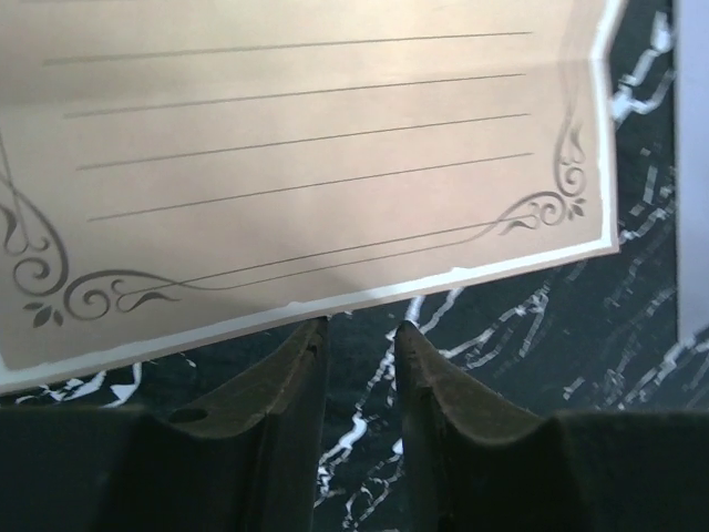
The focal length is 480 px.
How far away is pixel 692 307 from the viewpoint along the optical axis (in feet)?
0.879

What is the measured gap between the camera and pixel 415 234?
0.546ft

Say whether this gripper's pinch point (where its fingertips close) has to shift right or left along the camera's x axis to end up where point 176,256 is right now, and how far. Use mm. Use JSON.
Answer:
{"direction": "left", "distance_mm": 53}

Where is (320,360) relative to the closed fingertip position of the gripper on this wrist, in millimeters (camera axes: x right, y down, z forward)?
(-10, 6, -22)

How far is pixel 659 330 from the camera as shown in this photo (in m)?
0.270

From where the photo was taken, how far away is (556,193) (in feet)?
0.581

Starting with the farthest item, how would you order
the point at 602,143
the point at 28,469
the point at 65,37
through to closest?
the point at 602,143 → the point at 65,37 → the point at 28,469

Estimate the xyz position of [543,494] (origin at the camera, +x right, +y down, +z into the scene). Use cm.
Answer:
(1.4, 1.7, 3.5)

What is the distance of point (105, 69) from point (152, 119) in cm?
1.4

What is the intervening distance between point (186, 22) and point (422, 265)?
107mm

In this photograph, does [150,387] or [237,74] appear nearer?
[237,74]

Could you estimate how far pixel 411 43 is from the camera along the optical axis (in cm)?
13.0

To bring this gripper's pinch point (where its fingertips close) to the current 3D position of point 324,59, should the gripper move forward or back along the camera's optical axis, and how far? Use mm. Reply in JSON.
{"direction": "back", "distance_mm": 24}

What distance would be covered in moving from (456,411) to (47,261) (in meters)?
0.113

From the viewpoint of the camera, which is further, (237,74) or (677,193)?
(677,193)

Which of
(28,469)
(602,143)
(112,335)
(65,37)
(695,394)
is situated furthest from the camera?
(695,394)

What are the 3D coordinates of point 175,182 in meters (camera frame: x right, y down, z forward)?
(-0.047, -0.022, 0.128)

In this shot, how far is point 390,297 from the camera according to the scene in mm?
179

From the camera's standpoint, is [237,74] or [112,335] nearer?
[237,74]

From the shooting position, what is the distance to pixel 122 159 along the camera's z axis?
0.121 meters

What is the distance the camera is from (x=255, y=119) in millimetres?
127

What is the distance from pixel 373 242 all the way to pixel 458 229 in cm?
3.3

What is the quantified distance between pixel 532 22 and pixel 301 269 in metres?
0.102

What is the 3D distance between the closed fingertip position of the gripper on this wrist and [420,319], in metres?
0.050

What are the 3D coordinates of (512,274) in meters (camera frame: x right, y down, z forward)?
(0.066, 0.003, 0.197)

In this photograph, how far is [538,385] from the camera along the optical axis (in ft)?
0.834

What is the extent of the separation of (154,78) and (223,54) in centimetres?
1.7
